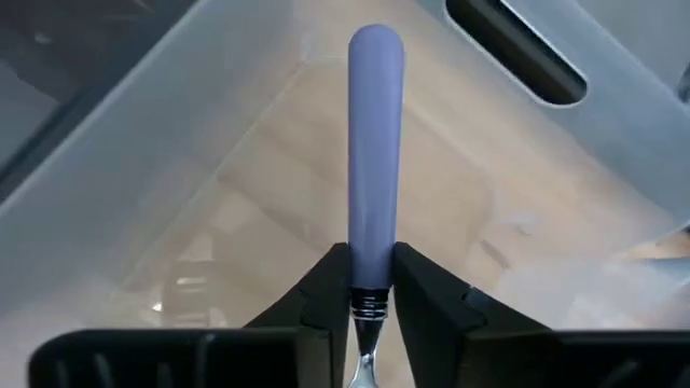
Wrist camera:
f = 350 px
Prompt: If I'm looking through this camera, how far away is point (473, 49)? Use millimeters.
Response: Around 179 mm.

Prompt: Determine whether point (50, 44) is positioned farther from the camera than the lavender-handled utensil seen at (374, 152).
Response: yes

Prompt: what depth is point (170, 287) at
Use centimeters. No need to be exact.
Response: 14 cm or so.

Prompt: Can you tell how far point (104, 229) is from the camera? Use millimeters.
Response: Somewhere near 135 mm.

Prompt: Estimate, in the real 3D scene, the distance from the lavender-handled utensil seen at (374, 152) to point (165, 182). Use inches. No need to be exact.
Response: They're about 4 in apart.

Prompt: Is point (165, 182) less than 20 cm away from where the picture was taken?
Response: yes

